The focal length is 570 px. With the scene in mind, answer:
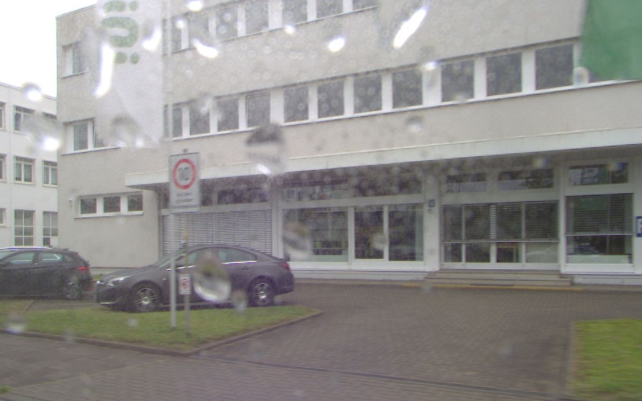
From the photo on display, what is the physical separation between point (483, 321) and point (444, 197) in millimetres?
9752

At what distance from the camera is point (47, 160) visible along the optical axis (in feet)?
137

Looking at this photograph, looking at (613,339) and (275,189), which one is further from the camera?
(275,189)

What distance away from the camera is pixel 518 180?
77.8ft

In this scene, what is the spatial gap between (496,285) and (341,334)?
975 cm

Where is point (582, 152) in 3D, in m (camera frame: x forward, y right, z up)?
(16.41, 7.03, 1.22)

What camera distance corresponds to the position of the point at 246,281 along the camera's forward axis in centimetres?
1303

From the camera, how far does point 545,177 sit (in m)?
22.7

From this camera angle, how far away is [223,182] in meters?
21.8

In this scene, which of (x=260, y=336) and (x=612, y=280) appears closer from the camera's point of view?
(x=260, y=336)

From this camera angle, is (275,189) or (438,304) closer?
(438,304)

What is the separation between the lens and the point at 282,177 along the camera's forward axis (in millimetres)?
20864

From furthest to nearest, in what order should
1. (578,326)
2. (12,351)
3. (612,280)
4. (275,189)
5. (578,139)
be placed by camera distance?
(275,189) → (612,280) → (578,139) → (578,326) → (12,351)

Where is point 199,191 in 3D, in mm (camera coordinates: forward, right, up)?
(8503, -1855, 136)

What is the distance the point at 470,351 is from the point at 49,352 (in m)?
6.07

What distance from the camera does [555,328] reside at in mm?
10157

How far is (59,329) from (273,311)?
14.4ft

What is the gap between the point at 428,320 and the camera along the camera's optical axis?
11045mm

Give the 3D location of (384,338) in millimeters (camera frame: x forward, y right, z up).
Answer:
(9210, 1008, -2157)

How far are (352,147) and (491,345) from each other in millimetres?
13131

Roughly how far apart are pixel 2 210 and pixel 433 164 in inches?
1307

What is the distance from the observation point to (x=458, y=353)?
7.89 m

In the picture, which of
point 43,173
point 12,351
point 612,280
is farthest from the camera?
point 43,173
